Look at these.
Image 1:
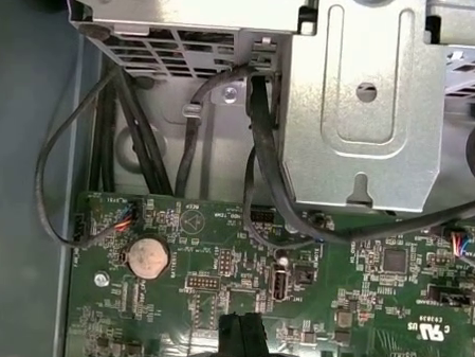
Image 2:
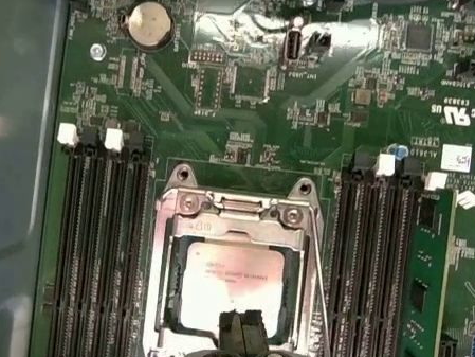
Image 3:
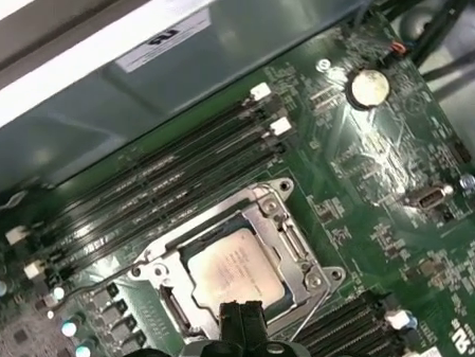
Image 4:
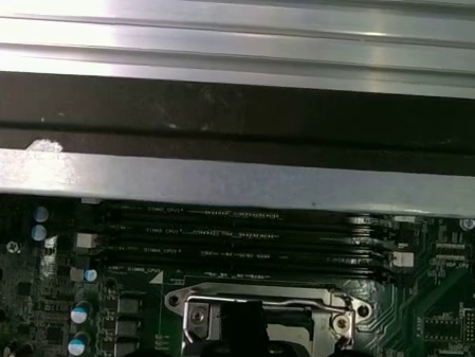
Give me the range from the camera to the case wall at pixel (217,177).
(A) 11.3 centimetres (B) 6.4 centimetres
B
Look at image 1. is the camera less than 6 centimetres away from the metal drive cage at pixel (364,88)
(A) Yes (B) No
B
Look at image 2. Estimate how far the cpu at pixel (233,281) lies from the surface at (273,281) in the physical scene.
1.7 centimetres
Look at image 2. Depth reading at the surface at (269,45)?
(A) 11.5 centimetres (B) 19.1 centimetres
B
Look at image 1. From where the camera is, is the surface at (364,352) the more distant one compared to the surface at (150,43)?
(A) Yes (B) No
A
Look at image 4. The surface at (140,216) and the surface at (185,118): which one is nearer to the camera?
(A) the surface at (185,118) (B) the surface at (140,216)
A
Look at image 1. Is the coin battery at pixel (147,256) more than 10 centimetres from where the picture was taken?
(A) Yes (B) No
A
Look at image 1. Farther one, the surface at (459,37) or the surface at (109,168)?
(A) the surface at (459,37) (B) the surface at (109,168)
B
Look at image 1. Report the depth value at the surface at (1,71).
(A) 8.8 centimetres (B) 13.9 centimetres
B
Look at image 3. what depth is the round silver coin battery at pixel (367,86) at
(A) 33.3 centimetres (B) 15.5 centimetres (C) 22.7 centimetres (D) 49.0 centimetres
C
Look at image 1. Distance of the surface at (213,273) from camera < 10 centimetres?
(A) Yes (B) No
B
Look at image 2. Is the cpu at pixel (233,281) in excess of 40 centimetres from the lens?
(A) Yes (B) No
B
